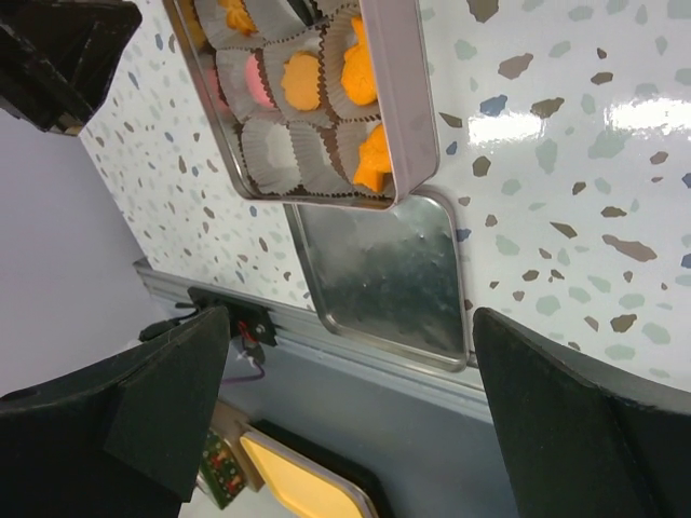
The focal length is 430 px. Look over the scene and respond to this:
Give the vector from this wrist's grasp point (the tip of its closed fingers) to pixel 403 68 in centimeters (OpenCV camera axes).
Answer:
(3.2, -14.0, 11.1)

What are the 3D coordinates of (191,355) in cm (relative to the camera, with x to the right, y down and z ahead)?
(-4.4, 2.5, 11.6)

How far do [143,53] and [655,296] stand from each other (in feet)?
1.735

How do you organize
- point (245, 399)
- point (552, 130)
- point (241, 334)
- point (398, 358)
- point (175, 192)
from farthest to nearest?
point (245, 399) → point (241, 334) → point (175, 192) → point (398, 358) → point (552, 130)

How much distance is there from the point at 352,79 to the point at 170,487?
265mm

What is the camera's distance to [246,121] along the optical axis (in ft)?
1.225

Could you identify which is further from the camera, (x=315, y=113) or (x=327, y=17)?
(x=315, y=113)

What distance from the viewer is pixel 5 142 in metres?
0.655

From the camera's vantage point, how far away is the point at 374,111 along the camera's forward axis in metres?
0.291

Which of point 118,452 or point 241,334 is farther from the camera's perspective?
point 241,334

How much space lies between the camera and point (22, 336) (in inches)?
27.82

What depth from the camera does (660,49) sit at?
0.677 ft

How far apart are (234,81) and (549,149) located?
26.4cm

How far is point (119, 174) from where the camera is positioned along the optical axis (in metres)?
0.663

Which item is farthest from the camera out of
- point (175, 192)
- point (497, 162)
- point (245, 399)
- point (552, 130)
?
point (245, 399)

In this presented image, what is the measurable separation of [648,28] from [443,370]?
12.77 inches

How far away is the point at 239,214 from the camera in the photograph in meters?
0.514

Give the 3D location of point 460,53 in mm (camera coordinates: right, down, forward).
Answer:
(67, -133, 264)

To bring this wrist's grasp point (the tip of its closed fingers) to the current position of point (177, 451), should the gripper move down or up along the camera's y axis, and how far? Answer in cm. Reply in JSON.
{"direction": "down", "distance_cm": 2.9}

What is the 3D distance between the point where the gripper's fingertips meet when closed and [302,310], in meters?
0.399

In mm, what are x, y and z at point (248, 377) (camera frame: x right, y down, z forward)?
(-193, 204, 777)

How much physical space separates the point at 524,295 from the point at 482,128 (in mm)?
133

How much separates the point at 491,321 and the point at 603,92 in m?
0.177

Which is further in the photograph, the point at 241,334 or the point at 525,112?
the point at 241,334

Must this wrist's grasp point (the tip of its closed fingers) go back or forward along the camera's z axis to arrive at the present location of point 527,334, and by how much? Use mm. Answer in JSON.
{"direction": "back", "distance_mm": 37}

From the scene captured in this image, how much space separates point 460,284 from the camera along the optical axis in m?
0.359

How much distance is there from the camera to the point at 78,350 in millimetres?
778
